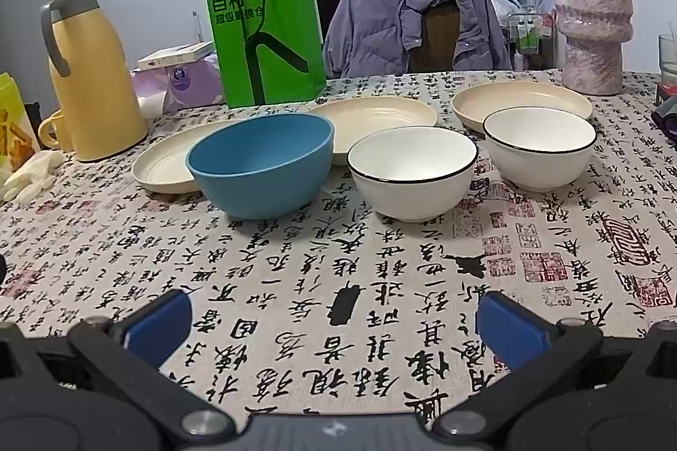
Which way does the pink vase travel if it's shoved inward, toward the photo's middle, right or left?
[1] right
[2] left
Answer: [2] left
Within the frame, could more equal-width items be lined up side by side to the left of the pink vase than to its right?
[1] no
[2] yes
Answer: [2] yes
